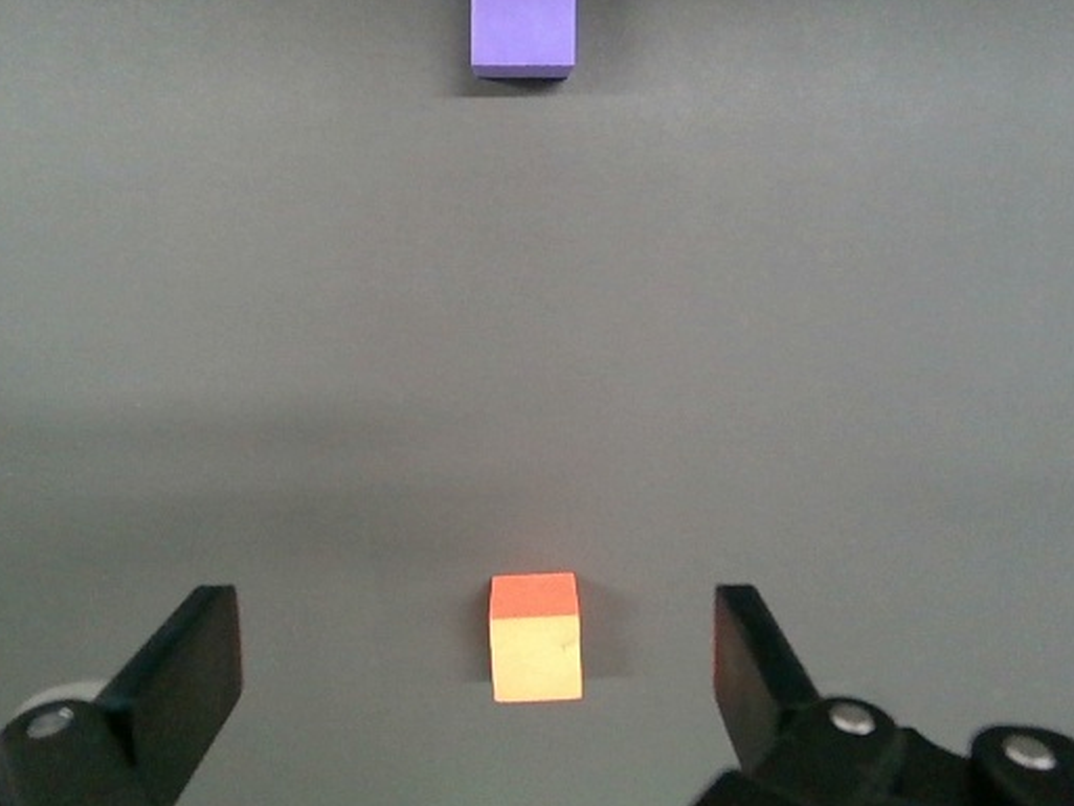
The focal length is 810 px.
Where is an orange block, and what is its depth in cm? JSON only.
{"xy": [534, 635], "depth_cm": 54.6}
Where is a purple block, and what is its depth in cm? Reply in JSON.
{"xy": [524, 15], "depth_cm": 47.8}
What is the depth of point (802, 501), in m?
0.589
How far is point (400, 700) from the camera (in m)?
0.621
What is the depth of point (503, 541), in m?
0.596
